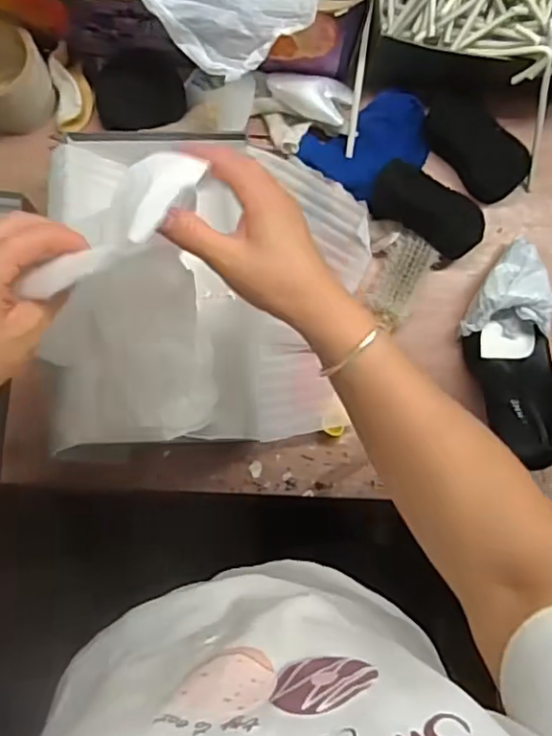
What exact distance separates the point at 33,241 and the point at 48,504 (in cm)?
74.9

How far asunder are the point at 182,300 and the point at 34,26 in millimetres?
340

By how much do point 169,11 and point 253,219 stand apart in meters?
0.27

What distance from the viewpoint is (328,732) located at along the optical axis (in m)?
0.28

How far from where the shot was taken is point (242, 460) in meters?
0.66

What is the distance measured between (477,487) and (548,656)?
0.09 meters

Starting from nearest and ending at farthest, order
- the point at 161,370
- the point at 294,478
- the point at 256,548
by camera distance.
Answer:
the point at 161,370, the point at 294,478, the point at 256,548

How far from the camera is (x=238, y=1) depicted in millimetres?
529

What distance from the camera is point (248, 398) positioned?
57.6 cm

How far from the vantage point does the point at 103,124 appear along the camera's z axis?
673 millimetres

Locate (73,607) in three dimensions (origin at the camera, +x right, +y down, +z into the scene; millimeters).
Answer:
(-318, 369, 990)

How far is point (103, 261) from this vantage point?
34.1 centimetres

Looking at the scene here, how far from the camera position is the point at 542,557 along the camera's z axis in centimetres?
35.6

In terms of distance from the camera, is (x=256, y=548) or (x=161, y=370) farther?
(x=256, y=548)

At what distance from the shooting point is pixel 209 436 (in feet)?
2.02

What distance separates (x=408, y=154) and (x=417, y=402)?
16.08 inches

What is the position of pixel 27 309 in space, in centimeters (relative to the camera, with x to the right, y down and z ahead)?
(-14.2, -3.5, 35.4)

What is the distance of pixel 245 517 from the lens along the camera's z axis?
1.02 m

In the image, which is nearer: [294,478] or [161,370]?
[161,370]

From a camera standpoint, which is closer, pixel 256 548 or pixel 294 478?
pixel 294 478

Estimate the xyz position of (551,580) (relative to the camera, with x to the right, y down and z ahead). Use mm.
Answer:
(152, 116, 354)

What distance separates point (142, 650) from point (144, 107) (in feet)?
1.74

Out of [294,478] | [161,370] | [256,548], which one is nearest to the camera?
[161,370]
